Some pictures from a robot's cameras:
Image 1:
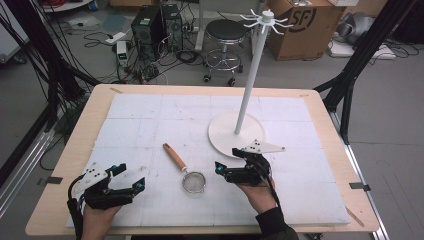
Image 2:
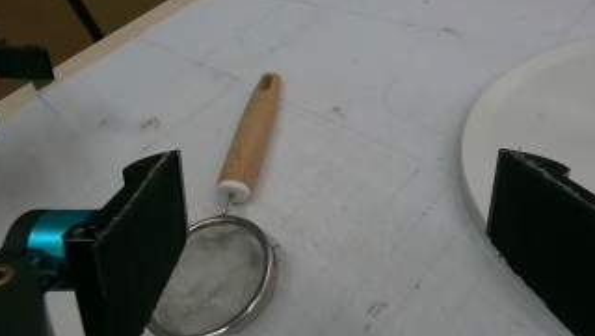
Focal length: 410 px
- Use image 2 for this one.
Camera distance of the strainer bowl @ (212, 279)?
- approximately 21.9 centimeters
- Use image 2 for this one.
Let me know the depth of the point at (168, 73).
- approximately 39.0 centimeters
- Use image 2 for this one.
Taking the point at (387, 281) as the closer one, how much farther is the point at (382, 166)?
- approximately 4.9 centimeters
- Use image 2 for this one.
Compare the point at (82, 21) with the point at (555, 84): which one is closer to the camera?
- the point at (555, 84)
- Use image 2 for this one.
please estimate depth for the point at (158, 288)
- approximately 8.3 centimeters
